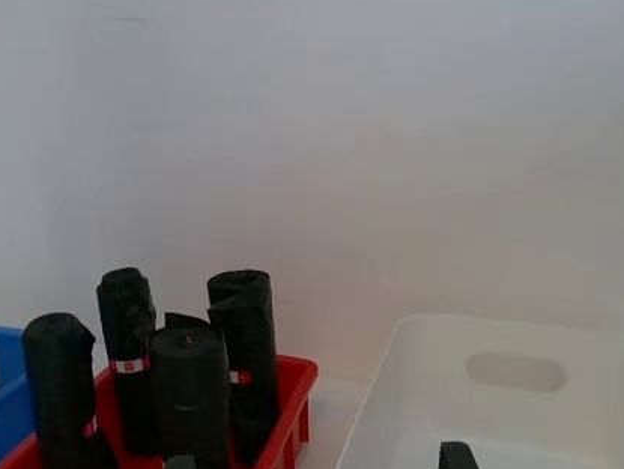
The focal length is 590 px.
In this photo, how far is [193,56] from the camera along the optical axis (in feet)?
1.813

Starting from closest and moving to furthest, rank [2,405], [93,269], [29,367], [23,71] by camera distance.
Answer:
[29,367]
[2,405]
[23,71]
[93,269]

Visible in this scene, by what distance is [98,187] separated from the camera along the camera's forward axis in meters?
0.621

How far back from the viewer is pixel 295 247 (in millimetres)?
583

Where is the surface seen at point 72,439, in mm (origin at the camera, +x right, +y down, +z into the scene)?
(-154, 132, 369)

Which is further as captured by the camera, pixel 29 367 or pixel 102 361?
pixel 102 361

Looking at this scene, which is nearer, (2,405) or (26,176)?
(2,405)

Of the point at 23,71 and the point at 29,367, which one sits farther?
the point at 23,71

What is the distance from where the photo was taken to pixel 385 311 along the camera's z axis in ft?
1.896

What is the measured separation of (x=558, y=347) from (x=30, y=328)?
15.14 inches

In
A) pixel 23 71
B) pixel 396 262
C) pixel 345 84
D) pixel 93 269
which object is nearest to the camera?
pixel 345 84

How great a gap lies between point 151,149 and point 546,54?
36.6 centimetres

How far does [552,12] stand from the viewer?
18.28 inches

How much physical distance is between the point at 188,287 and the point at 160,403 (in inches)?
11.55

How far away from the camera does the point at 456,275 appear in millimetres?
547

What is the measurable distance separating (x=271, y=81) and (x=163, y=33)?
0.365 feet

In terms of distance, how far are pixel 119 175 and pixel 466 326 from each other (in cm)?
37.4

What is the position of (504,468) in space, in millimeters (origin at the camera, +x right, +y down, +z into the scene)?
(155, 188, 462)

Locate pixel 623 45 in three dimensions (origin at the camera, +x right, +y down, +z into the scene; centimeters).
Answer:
(23.4, -14.1, 45.7)

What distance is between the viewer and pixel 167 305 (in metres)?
0.645

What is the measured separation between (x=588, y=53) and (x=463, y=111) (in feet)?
0.329

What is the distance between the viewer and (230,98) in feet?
1.819

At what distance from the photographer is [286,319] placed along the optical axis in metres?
0.611
